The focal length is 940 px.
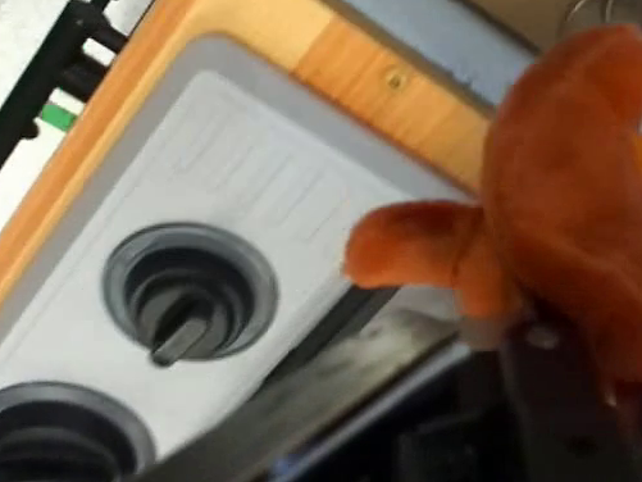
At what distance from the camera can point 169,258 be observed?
0.266 metres

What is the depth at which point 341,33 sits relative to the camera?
24.5cm

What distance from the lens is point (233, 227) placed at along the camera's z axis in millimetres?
262

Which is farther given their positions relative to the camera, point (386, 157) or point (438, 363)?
point (386, 157)

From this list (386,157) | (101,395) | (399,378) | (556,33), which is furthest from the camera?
(556,33)

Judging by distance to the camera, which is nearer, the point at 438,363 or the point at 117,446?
the point at 438,363

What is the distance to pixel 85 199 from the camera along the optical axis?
266 mm

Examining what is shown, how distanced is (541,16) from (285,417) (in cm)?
25.1

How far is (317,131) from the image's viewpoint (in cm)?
24.7

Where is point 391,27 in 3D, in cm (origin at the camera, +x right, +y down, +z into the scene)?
(2.0, -6.1, 26.4)

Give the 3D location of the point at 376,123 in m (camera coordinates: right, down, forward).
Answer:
(0.015, -0.032, 0.258)

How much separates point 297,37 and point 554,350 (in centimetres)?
14.9

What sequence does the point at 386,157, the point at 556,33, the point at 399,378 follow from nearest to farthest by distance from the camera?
the point at 399,378, the point at 386,157, the point at 556,33

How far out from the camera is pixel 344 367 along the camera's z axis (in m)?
0.121

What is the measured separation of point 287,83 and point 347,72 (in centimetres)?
1.7

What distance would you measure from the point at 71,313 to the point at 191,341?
38 mm

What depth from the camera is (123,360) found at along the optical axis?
29.2 cm

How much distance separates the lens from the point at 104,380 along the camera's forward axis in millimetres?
298

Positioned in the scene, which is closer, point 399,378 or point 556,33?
point 399,378

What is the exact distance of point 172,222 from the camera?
0.262 metres

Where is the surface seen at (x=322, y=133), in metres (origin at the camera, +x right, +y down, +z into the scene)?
(0.001, -0.028, 0.248)

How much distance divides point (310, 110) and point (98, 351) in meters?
0.102
